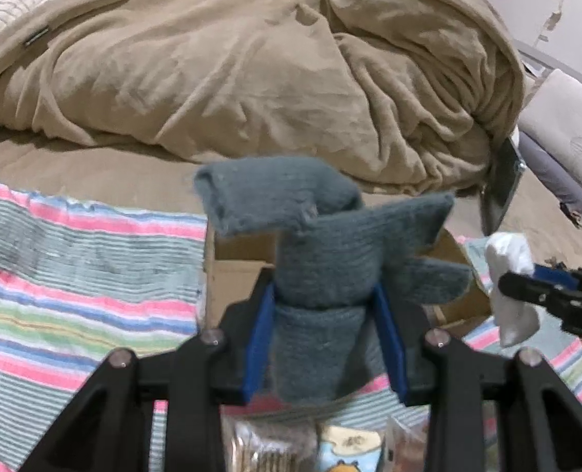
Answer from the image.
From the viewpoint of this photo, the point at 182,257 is 0.28 metres away.
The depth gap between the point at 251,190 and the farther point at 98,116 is 0.26 metres.
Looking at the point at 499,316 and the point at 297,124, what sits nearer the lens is the point at 499,316.
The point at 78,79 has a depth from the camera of 0.31 metres.
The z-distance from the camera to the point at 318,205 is 0.10 metres.
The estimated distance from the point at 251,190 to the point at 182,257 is 0.22 metres.
